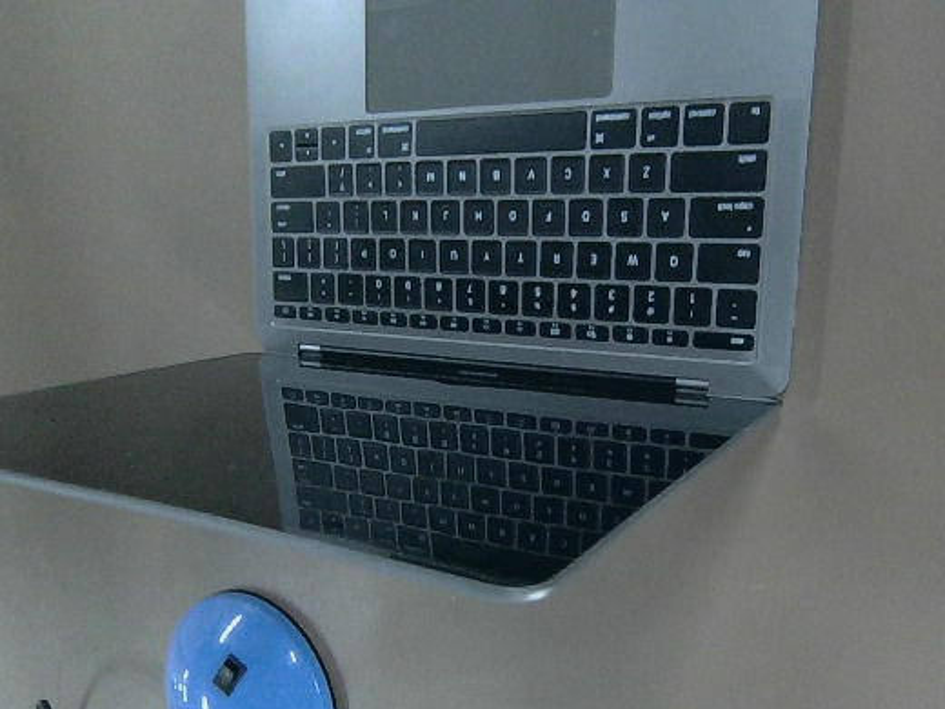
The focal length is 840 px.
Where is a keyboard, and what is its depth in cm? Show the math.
Position in the image: (604, 226)
Edge pixels: (520, 115), (520, 344)
Apparent size = 344 − 115 = 229 px
Physical size ≈ 10.3 cm
Distance from the camera = focal length × physical size ÷ apparent size = 840 × 10.3 ÷ 229 = 37.8 cm
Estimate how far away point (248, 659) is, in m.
0.513
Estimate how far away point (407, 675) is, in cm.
47.5
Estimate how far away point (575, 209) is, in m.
0.374
